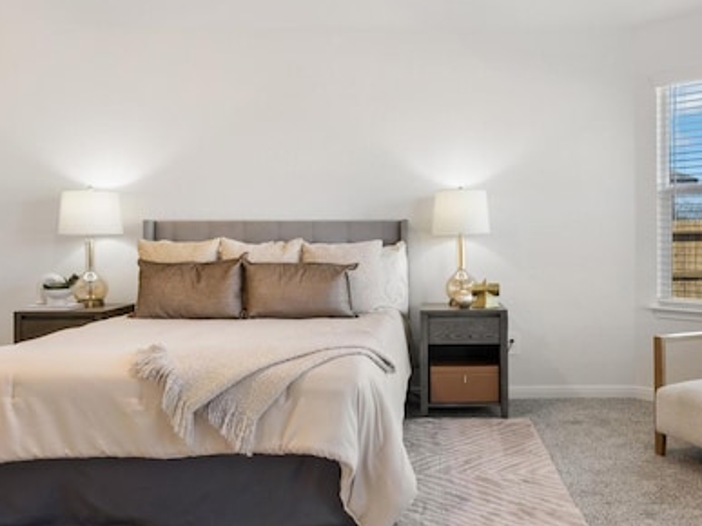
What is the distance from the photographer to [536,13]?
449cm

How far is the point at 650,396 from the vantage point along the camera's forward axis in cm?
461

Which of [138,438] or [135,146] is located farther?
[135,146]

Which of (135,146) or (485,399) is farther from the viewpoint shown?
(135,146)

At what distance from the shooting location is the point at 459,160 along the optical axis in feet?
15.9

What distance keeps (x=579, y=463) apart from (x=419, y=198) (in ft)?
7.23

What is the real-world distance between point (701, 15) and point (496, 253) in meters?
2.13

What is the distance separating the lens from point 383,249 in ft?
15.2

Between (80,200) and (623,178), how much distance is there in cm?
377

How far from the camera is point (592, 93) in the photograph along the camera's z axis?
4.66 metres

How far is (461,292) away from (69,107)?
10.3ft

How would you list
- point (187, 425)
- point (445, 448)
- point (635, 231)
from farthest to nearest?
point (635, 231)
point (445, 448)
point (187, 425)

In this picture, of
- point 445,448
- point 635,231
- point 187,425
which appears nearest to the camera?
point 187,425

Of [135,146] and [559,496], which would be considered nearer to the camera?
[559,496]

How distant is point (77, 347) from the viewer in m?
3.09

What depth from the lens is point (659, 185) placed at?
179 inches

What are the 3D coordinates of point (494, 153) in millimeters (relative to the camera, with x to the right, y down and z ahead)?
(1043, -798, 4791)

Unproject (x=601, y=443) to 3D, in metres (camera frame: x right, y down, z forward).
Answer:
(1.42, 1.02, 3.74)

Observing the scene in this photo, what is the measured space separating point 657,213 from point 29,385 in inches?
154

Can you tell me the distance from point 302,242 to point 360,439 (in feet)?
7.20

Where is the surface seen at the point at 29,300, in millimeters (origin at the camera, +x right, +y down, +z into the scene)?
(-2316, 262, 5250)

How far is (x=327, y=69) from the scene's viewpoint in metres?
4.92

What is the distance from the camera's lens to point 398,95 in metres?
4.87
